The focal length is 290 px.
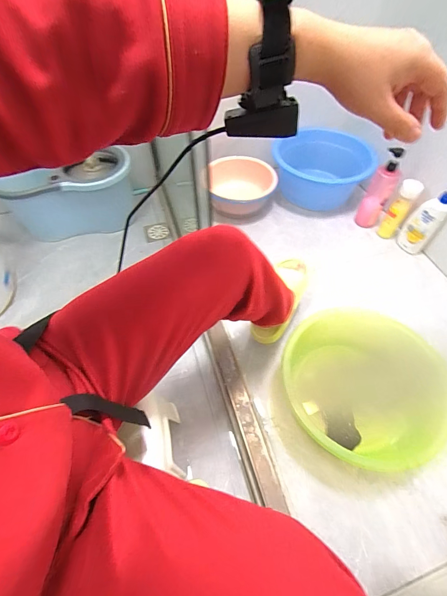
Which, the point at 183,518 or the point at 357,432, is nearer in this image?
the point at 183,518

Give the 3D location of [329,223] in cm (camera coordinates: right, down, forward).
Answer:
(41.4, -28.7, 113.3)

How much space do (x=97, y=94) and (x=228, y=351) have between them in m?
0.633

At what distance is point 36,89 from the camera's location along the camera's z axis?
18.8 cm

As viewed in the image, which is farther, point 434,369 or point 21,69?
point 434,369

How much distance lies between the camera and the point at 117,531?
0.879 ft

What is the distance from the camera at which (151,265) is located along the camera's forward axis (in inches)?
15.67

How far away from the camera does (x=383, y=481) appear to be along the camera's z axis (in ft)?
2.085

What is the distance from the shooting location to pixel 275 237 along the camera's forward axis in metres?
1.086

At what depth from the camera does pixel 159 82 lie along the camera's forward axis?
215 millimetres

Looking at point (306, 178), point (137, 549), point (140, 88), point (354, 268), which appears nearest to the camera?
point (140, 88)

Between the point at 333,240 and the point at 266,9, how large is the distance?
96.6 cm

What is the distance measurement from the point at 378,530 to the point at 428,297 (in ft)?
2.257

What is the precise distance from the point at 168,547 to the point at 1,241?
47.40 inches

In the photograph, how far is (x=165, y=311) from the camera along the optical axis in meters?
0.371

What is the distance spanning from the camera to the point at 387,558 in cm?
53.6

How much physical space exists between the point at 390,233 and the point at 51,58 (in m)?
1.131

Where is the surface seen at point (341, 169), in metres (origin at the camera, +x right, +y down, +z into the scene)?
(0.535, -0.579, 1.327)

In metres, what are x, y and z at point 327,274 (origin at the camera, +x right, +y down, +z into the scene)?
(0.372, -0.084, 1.029)

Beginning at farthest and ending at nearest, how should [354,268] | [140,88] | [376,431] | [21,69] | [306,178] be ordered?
[306,178] > [354,268] > [376,431] > [140,88] > [21,69]

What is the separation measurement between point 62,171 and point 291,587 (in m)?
1.137

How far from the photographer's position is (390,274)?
3.253 feet

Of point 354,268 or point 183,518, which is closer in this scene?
point 183,518
